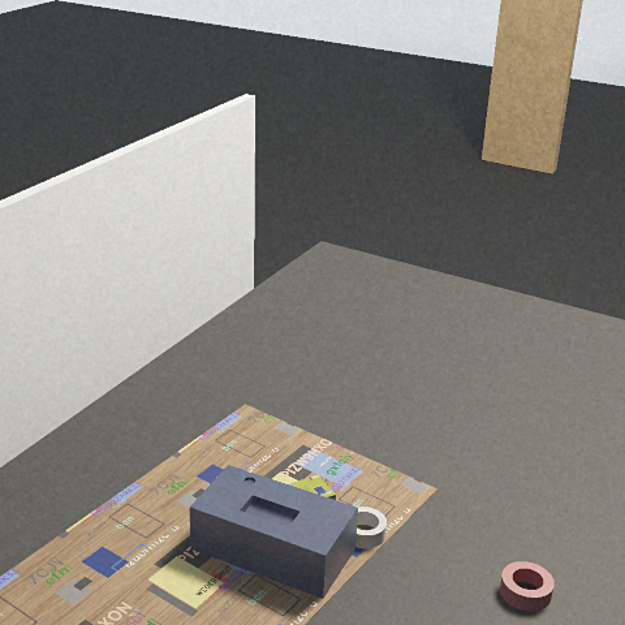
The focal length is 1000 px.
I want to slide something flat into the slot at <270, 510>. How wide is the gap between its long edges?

Approx. 3.0cm.

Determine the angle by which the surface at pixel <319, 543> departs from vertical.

Approx. 90 deg.

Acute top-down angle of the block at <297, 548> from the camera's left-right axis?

Approx. 25 deg.

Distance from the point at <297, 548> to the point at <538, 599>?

Approx. 25.0cm.

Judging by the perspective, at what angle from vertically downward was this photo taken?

Approx. 62 deg.

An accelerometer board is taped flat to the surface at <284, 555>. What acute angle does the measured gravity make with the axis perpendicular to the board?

Approx. 90 deg.

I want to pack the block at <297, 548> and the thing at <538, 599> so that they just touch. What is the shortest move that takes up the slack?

Approx. 15.8cm.

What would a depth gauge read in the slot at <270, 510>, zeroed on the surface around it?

Approx. 1.0cm.

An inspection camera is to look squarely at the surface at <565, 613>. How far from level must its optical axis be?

Approx. 90 deg.

